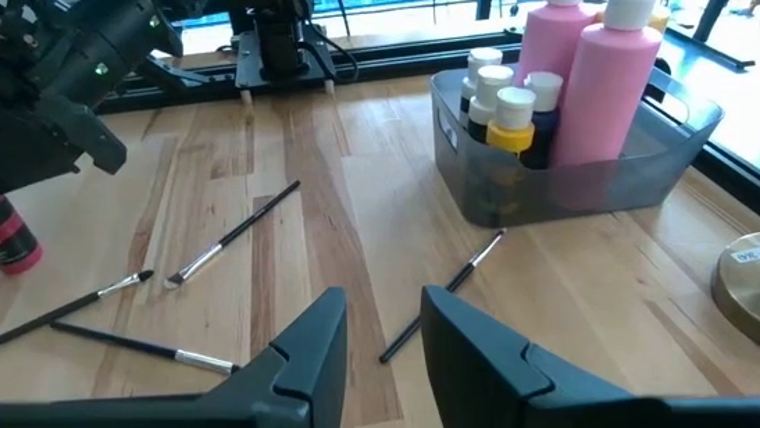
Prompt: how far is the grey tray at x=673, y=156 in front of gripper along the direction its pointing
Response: Around 23.7 centimetres

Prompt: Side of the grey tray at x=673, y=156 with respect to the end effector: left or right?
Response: Right

